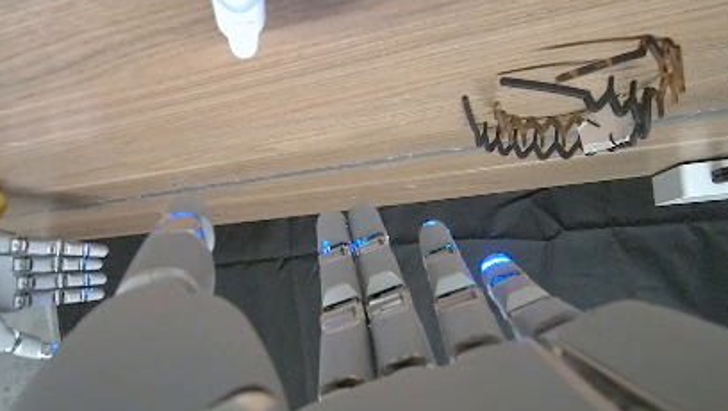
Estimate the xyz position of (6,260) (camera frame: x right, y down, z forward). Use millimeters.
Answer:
(-399, 53, 380)

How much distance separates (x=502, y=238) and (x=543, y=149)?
0.394 metres

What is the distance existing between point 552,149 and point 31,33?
42.7 centimetres

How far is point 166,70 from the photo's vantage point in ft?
0.856

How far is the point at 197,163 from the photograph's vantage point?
0.428 meters

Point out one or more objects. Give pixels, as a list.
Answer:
- hair tie (577,90)

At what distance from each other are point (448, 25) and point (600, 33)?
0.103 m

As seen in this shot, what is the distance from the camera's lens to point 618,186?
0.790 meters

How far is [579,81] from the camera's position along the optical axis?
1.009ft

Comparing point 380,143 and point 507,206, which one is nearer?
point 380,143

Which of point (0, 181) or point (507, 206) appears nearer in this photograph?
point (0, 181)

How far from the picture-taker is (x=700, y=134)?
0.541 meters

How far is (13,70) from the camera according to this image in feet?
0.771

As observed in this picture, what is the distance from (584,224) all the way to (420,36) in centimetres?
64.5

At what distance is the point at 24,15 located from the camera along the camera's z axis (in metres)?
0.195

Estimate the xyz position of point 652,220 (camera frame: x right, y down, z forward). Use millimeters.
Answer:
(490, 34, 783)

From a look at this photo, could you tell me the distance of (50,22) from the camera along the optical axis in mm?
203

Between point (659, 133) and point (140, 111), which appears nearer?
point (140, 111)
